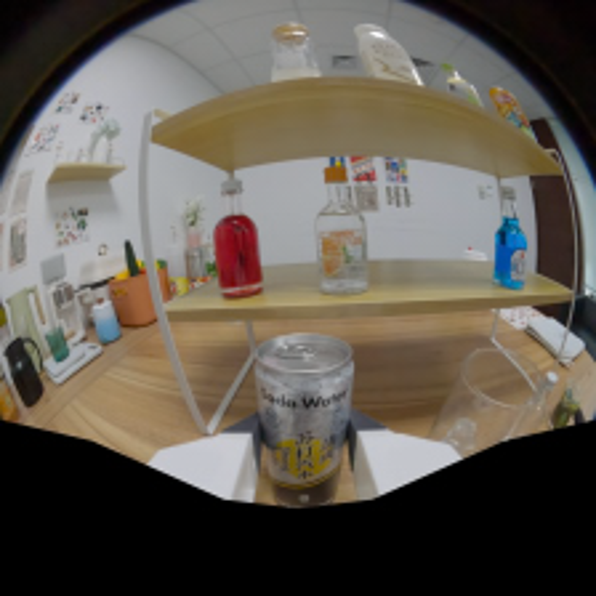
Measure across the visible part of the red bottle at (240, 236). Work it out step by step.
Real size ≈ 3.5 cm
Edges: (213, 239), (256, 235)
Size in the image = √((256 - 213)² + (239 - 235)²) = 43 px
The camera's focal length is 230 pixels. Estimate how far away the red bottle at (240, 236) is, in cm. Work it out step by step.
Distance = focal length · real size / size in the image = 230 · 3.5 / 43 = 18.7 cm
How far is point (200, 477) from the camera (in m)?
0.054
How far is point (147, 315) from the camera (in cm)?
57.3
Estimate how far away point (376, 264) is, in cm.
29.4
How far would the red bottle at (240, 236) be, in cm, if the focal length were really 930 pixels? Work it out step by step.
Distance = focal length · real size / size in the image = 930 · 3.5 / 43 = 75.7 cm
